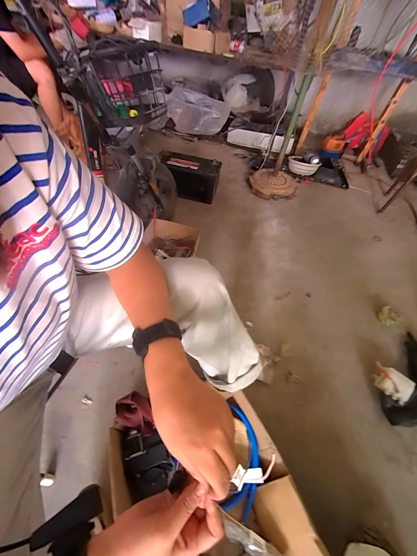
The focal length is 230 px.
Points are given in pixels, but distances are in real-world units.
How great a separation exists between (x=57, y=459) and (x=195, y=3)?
8.763 ft

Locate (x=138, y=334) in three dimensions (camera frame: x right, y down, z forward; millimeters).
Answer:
(-89, 72, 294)

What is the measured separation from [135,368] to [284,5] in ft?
8.312

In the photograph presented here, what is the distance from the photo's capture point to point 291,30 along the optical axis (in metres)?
1.800

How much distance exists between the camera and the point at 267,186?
5.240 feet

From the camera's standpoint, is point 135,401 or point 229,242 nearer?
point 135,401

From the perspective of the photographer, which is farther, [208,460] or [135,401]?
[135,401]

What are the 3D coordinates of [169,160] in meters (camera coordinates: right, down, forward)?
(-0.233, -0.708, 1.386)

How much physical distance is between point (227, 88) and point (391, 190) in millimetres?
1720

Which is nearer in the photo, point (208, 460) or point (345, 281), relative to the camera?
point (208, 460)

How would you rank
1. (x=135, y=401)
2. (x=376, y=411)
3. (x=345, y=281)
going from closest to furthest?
(x=135, y=401), (x=376, y=411), (x=345, y=281)

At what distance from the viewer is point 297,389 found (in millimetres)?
871

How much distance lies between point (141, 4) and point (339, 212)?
2.229m

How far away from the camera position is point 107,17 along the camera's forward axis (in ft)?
5.622

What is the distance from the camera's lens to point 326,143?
76.13 inches

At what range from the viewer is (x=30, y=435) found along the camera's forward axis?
38.5 centimetres

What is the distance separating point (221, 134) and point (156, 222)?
54.35 inches

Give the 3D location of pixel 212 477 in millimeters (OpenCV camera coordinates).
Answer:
(4, 187, 216)

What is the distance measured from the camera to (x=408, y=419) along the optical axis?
2.591 feet

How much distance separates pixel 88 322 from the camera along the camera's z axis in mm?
428

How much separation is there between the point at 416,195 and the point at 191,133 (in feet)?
6.065

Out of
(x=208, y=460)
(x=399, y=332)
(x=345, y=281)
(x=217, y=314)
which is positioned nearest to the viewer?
(x=208, y=460)

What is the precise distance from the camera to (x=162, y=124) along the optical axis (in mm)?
1824
